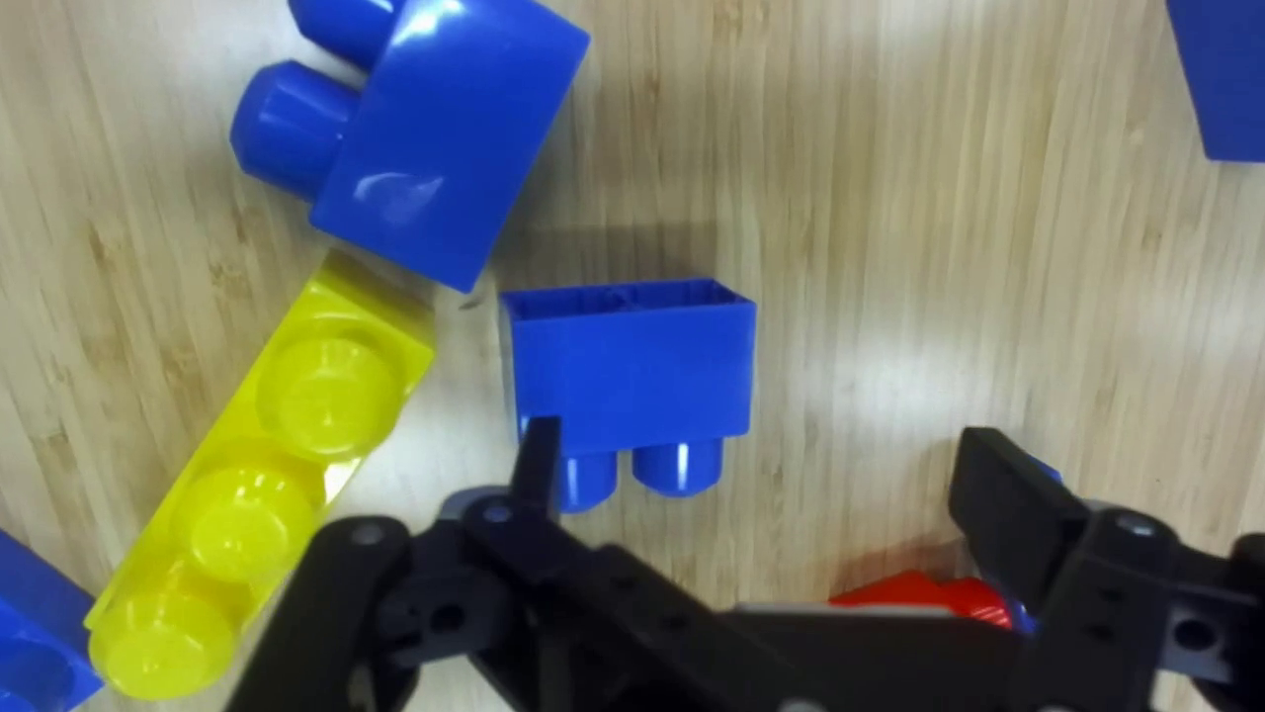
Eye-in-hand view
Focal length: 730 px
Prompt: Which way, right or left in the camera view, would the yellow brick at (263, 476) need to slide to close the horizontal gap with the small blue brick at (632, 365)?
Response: Right.

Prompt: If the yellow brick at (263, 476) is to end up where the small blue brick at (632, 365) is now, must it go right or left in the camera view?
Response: Right.

